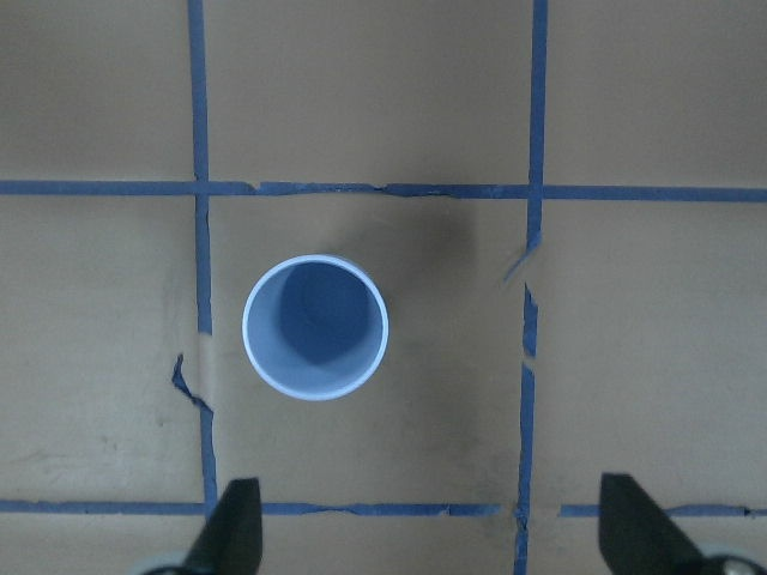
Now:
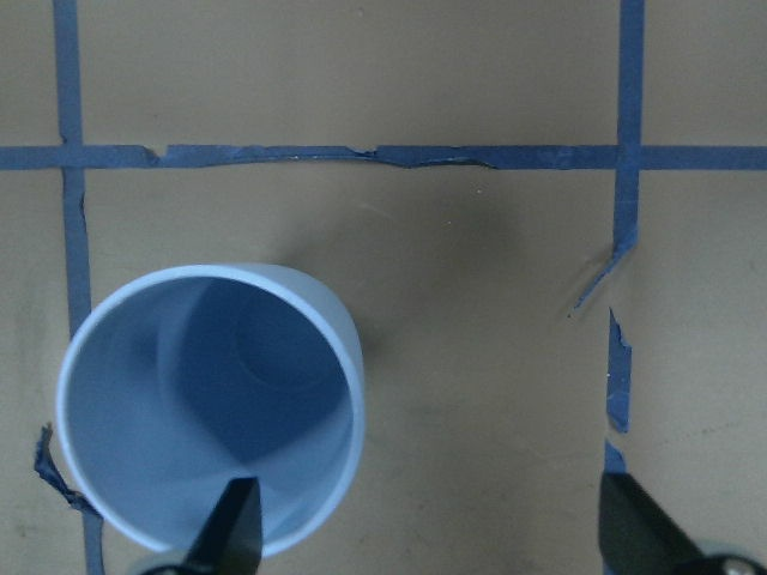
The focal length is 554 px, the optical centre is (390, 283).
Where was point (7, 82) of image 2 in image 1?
[162, 142]
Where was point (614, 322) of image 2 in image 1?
[527, 290]
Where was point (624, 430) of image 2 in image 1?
[533, 356]
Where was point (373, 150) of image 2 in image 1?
[384, 186]
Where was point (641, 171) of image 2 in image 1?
[543, 200]
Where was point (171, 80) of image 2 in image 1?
[264, 143]
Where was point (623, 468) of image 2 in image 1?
[532, 380]
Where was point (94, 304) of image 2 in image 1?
[212, 278]
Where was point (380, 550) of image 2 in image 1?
[386, 430]
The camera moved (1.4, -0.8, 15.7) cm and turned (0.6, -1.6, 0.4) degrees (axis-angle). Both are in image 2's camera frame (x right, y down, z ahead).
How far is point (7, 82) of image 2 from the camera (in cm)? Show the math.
Match in image 1: (162, 142)
Lens distortion: small
With the camera's turn undone = (162, 142) rotated by (-0.6, 1.6, -0.4) degrees = (180, 151)
Disparity in x = 180 - 7 = 173 px
Pixels from centre = 180 - 390 = -210 px
Depth = (focal length · move right - pixels from centre · move ahead) / disparity = (554 · 1.4 - (-210) · 15.7) / 173 = (775.6 - (-3297)) / 173 = 4072.6 / 173 = 23.5 cm
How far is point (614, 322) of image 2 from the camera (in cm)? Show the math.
Match in image 1: (527, 290)
Lens distortion: small
With the camera's turn undone = (527, 290) rotated by (-0.6, 1.6, -0.4) degrees = (544, 295)
Disparity in x = 544 - 614 = -70 px
Pixels from centre = 544 - 390 = 154 px
Depth = (focal length · move right - pixels from centre · move ahead) / disparity = (554 · 1.4 - 154 · 15.7) / (-70) = (775.6 - 2417.8) / (-70) = -1642.2 / (-70) = 23.5 cm
